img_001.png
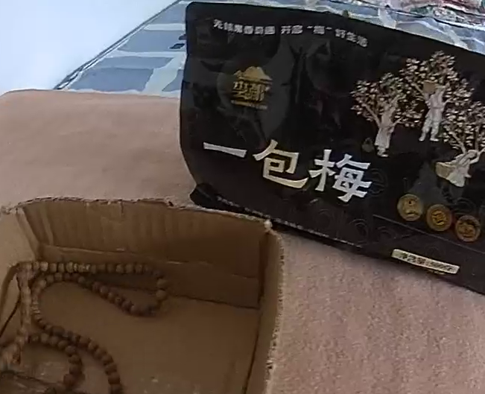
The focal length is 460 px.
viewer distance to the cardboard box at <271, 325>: 7.6 inches
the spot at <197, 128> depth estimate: 12.1 inches
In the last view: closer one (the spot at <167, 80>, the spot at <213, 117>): The spot at <213, 117>
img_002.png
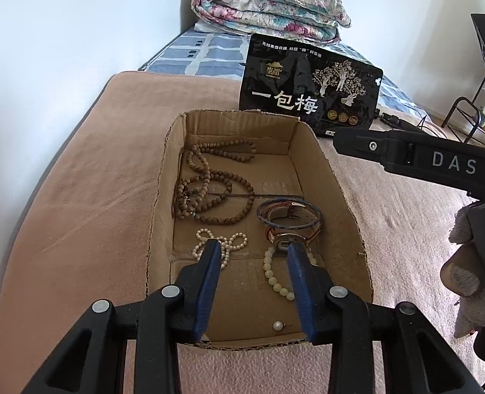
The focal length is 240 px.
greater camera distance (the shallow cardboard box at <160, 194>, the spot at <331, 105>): The spot at <331, 105>
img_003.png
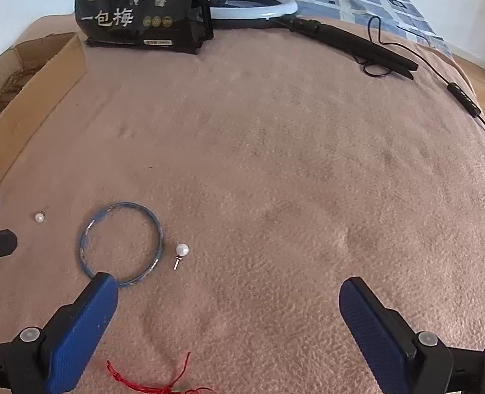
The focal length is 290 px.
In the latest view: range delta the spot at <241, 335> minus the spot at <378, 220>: -1.9 inches
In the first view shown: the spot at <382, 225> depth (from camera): 11.4 inches
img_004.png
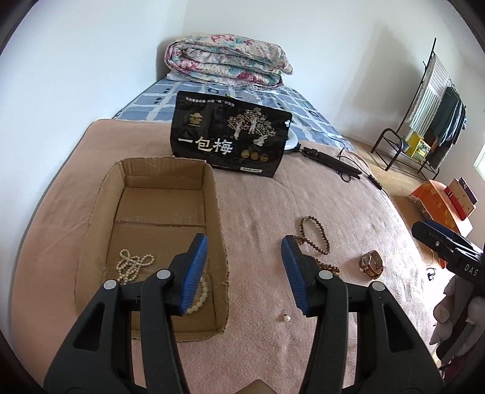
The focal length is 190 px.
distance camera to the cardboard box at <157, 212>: 11.0 inches
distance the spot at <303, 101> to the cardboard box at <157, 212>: 46.9 inches
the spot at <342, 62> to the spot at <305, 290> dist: 74.5 inches
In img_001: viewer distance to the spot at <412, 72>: 9.9 inches
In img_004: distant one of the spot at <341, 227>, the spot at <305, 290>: The spot at <341, 227>
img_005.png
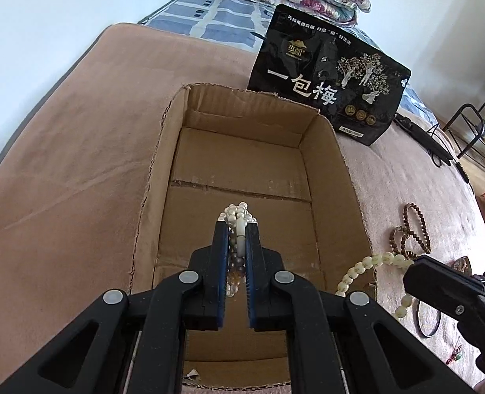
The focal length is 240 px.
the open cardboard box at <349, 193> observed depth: 8.5 inches
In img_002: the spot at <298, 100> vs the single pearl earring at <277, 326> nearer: The single pearl earring at <277, 326>
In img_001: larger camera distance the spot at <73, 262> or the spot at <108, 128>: The spot at <108, 128>
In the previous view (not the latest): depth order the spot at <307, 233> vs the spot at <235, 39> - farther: The spot at <235, 39>
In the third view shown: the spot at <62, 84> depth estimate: 12.0 inches
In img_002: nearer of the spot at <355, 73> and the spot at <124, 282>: The spot at <124, 282>
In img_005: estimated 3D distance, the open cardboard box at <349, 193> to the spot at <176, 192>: 6.4 inches
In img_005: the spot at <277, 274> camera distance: 3.3 inches
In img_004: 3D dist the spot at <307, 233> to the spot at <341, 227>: 3.7 inches
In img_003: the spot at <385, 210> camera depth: 8.9 inches
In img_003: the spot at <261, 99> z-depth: 12.0 inches
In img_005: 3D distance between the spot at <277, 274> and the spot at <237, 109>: 8.5 inches
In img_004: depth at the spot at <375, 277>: 10.6 inches
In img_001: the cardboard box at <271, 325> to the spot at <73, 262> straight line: 5.8 inches
